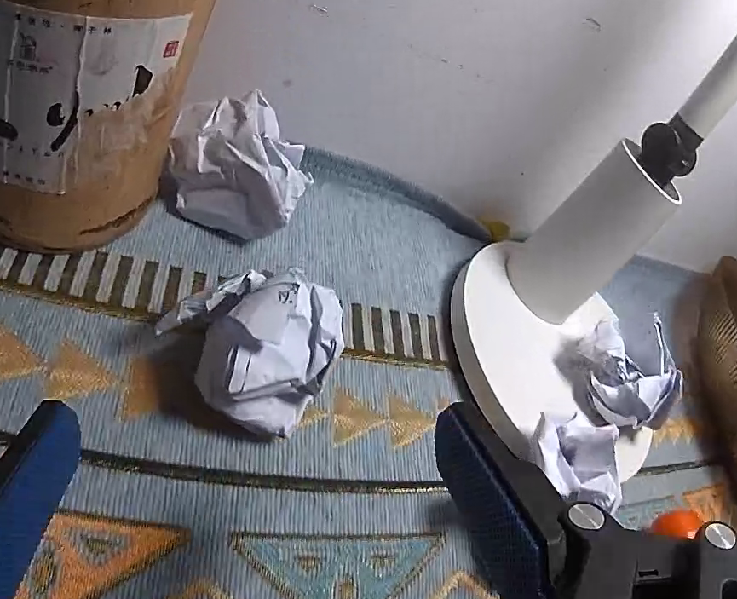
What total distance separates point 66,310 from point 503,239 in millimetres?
260

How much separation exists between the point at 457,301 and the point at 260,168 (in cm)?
12.0

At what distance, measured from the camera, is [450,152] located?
0.29 m

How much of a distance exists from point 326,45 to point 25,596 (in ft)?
0.83

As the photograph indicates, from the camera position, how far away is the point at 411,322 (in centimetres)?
25.8

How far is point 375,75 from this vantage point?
247mm

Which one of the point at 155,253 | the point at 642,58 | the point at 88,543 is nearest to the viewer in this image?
the point at 88,543

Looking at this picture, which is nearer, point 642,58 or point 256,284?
point 256,284

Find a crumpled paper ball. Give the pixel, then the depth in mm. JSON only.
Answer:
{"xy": [263, 346], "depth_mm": 158}

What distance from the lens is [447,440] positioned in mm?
116

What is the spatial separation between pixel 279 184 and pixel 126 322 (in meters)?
0.08

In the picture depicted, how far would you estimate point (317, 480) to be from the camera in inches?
7.30

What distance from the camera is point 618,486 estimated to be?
0.19 m

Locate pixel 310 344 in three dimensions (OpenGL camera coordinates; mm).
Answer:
(-18, -15, -168)

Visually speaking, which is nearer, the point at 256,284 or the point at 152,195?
the point at 256,284

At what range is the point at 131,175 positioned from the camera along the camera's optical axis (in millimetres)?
177

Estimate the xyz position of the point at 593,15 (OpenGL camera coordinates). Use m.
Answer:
(0.128, 0.144, -0.231)

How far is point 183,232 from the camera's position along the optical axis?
221 millimetres
